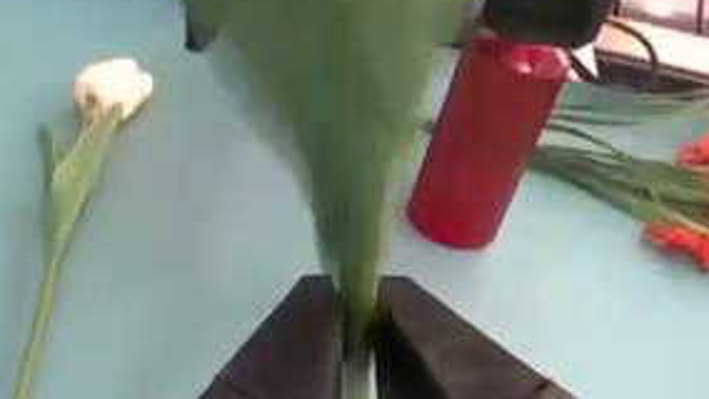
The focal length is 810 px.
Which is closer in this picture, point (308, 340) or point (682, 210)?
point (308, 340)

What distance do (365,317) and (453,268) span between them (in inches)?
13.38

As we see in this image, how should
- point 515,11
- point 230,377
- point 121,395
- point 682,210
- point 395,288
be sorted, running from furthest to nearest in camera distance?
point 682,210, point 121,395, point 515,11, point 395,288, point 230,377

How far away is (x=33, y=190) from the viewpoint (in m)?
0.404

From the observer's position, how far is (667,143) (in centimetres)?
52.9

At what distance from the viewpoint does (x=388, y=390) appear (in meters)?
0.090

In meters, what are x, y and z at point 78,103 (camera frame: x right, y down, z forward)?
(-0.159, -0.055, 0.450)

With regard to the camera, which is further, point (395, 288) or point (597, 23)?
point (597, 23)

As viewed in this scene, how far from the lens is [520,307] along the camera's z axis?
419 millimetres

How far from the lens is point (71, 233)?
38.7cm

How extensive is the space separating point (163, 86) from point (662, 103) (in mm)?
319

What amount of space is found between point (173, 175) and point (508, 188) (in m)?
0.179

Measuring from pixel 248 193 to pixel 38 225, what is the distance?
0.112 m

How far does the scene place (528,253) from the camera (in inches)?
17.84

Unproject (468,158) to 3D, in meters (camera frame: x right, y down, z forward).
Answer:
(0.056, -0.021, 0.413)

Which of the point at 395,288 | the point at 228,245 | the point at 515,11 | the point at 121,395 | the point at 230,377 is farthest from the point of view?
the point at 228,245

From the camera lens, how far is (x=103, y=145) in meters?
0.425

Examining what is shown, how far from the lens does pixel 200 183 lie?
1.434ft

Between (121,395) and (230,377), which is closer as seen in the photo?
(230,377)

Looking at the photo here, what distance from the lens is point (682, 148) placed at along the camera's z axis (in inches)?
20.71

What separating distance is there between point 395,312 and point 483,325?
322 millimetres

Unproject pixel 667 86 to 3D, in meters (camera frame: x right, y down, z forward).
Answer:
(0.223, -0.082, 0.598)

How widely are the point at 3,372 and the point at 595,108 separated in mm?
385
